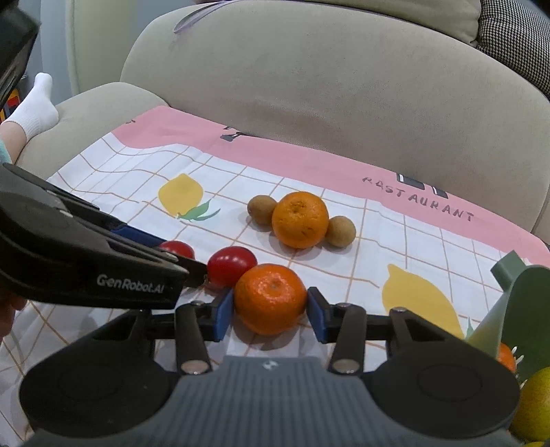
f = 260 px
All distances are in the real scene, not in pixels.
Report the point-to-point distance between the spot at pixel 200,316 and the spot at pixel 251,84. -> About 41.0 cm.
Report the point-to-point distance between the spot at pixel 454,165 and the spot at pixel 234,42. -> About 43.4 cm.
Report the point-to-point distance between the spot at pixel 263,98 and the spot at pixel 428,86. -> About 27.4 cm.
